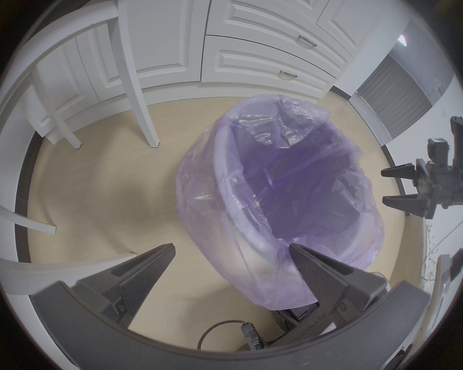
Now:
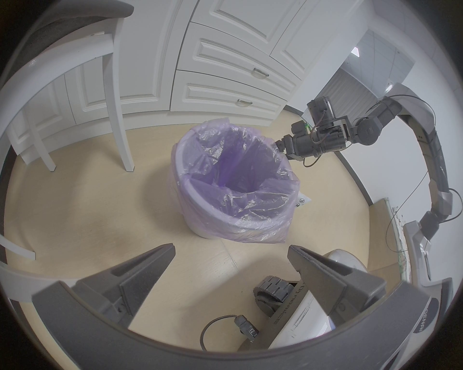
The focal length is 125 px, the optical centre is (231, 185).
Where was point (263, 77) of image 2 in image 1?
[310, 47]
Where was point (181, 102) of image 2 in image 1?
[214, 72]
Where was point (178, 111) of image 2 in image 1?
[210, 82]
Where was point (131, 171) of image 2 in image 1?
[156, 147]
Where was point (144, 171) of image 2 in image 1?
[169, 147]
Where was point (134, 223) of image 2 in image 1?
[154, 203]
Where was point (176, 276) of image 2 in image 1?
[190, 265]
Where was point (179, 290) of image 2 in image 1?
[191, 280]
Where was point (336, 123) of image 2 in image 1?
moved
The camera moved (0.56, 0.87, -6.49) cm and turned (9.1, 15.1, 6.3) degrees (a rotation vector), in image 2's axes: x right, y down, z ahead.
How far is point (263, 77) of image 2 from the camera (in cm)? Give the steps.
In image 1: (310, 47)
Lens distortion: too large to triangulate
Estimated depth ≈ 51.1 cm
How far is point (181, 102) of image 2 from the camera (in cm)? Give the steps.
In image 1: (214, 72)
Lens distortion: too large to triangulate
Estimated depth ≈ 46.0 cm
